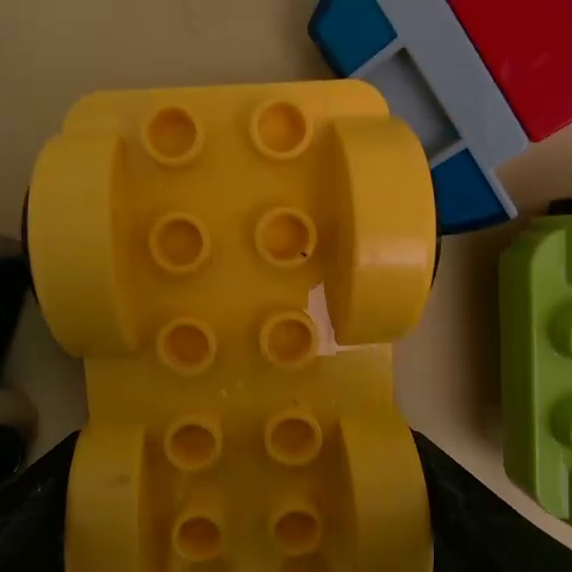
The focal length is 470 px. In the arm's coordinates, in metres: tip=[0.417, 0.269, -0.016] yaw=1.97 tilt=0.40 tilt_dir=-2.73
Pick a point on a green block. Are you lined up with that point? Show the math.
Green block: at (560, 371)
Going straight down, the gripper lands at: (239, 459)
Offset right in the picture ≈ 0.054 m
Offset up in the picture ≈ 0.022 m
Picture right, in the arm's axes = (cos(yaw), sin(yaw)) = (cos(1.97), sin(1.97)) = (-0.389, 0.921)
Picture up, in the arm's axes = (-sin(yaw), cos(yaw)) = (-0.921, -0.389)
Move = offset right × picture right + offset up × picture up = 0.054 × (-0.389, 0.921) + 0.022 × (-0.921, -0.389) = (-0.041, 0.041) m
Target = tip + move = (0.417, 0.269) + (-0.041, 0.041) = (0.376, 0.310) m
Length of the move = √((-0.041)² + 0.041²) = 0.058 m
Lined up (within 0.02 m)? 0.058 ≥ 0.02, so no
